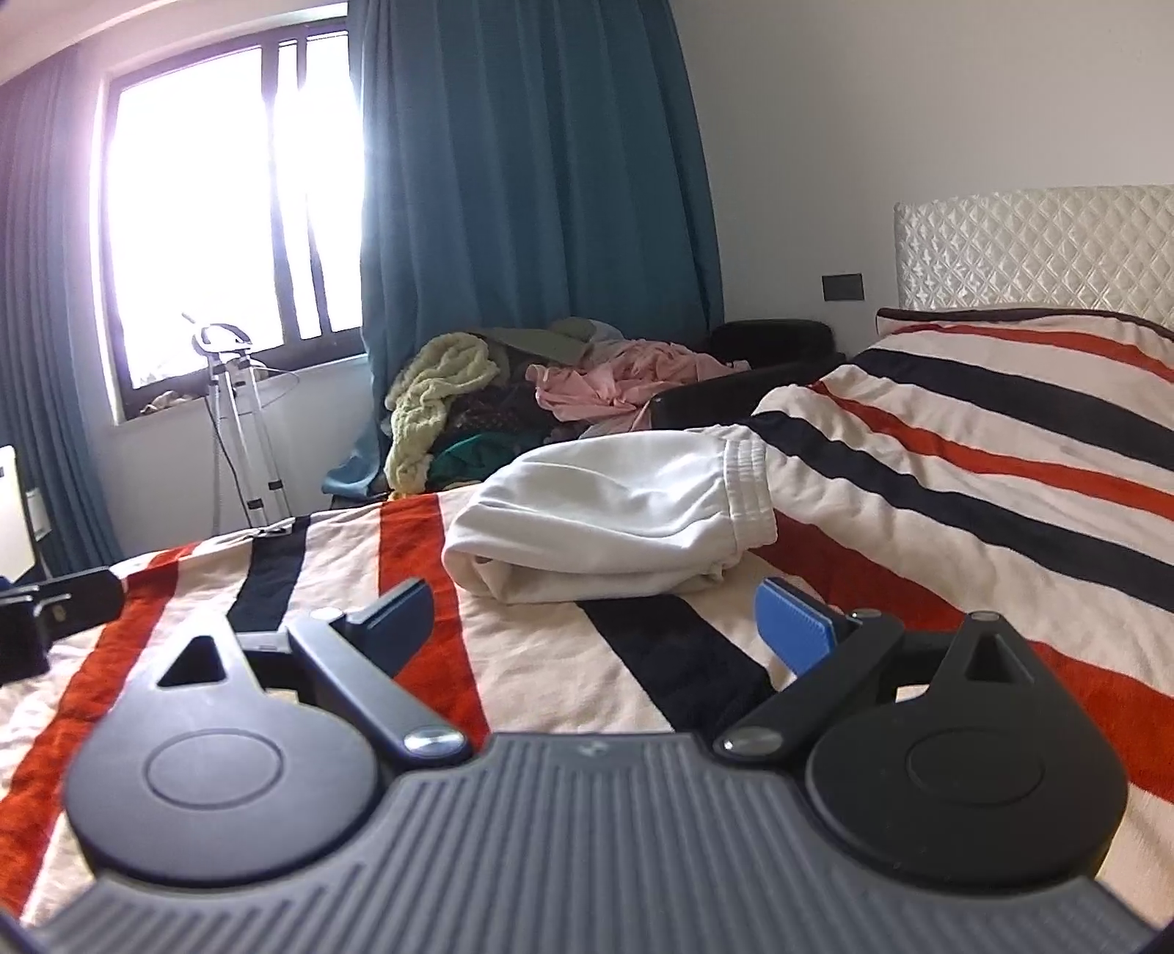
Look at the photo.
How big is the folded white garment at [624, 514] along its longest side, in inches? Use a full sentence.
The longest measurement of the folded white garment at [624, 514] is around 12.5 in.
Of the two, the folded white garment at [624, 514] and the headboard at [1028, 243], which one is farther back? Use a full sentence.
Between the headboard at [1028, 243] and the folded white garment at [624, 514], the one that lies farther from the camera is the headboard.
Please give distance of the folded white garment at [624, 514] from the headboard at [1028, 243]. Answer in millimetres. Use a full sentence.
The real-world distance between the folded white garment at [624, 514] and the headboard at [1028, 243] is approximately 1123 mm.
